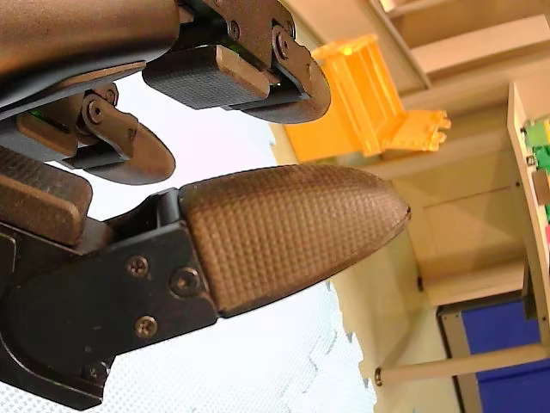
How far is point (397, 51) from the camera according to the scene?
2.198 meters

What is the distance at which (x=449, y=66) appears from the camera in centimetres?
217.0

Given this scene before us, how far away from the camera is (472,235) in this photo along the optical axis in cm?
244.9

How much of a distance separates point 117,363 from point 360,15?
84.93 inches

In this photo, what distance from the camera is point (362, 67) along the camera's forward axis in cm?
172.7

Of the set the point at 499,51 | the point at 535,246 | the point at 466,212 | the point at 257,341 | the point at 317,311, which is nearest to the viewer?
the point at 257,341

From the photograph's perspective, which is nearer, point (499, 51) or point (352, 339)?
point (352, 339)

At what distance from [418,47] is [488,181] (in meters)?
0.656

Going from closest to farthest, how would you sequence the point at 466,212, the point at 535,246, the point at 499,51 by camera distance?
the point at 535,246
the point at 499,51
the point at 466,212

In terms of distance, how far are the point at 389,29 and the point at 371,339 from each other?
1.222 meters

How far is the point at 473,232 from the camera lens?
2.442 meters

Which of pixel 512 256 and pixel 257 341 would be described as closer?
pixel 257 341

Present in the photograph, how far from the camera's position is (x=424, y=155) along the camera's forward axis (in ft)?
5.228

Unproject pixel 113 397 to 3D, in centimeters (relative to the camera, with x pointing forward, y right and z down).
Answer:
(30.2, -6.6, 8.8)

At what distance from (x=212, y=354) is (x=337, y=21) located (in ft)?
6.905

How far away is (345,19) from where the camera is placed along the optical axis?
2184 millimetres

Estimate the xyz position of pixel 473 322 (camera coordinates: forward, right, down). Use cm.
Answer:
(264.8, 120.1, 43.0)

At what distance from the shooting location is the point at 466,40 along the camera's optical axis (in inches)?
84.46

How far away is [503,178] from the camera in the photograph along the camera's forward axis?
226.9 cm

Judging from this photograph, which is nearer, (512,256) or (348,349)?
(348,349)

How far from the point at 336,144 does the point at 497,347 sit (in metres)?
1.644

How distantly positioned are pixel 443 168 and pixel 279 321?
2149 mm

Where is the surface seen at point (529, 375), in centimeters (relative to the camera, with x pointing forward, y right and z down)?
(259.1, 156.7, 73.8)
